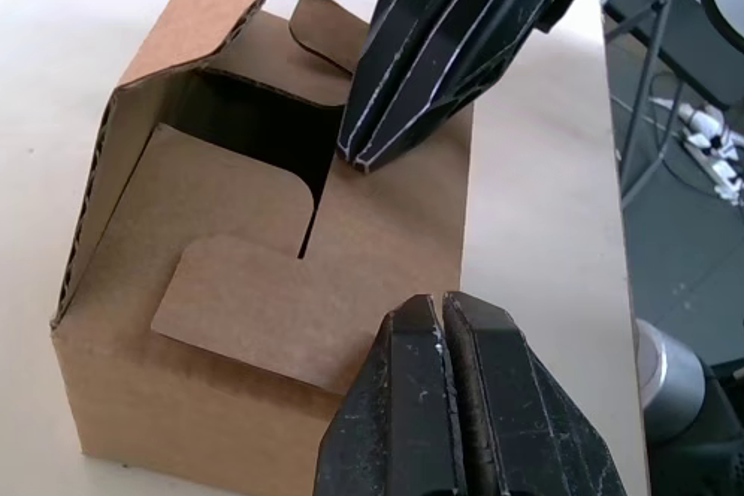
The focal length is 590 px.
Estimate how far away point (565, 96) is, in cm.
31.1
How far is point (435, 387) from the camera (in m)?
0.068
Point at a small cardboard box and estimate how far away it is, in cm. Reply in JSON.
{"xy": [238, 263], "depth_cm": 9.9}
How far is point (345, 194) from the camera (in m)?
0.119
